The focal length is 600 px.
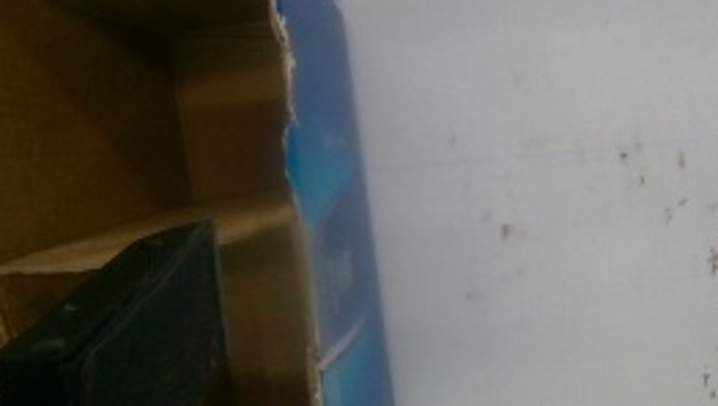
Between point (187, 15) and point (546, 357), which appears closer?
point (187, 15)

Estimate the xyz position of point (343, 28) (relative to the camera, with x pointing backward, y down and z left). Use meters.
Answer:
(-0.327, -0.095, 0.007)

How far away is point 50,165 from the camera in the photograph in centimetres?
22.5

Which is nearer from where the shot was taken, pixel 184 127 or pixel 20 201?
pixel 20 201

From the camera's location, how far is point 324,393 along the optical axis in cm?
18.0

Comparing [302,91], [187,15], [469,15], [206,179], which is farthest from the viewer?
[206,179]

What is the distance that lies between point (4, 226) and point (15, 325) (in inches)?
1.22

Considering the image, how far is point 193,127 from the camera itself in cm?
33.7

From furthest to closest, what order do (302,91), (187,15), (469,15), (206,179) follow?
1. (206,179)
2. (469,15)
3. (187,15)
4. (302,91)

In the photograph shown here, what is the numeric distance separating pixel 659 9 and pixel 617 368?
0.20 m

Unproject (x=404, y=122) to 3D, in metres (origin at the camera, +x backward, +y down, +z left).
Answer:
(-0.329, -0.045, -0.026)

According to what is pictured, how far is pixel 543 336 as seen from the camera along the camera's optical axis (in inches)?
12.98

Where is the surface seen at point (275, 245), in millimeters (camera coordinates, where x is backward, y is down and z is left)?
(-341, 24, 46)

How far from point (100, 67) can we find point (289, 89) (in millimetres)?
128

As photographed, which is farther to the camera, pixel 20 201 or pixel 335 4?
pixel 335 4

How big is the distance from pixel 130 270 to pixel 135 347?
0.01 m

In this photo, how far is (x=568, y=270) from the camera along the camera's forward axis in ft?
1.06

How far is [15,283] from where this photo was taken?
19.4 cm

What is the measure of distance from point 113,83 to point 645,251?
0.924ft

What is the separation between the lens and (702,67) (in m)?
0.30

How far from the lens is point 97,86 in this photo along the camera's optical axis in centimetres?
26.1

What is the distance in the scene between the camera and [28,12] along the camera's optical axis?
22.0 centimetres
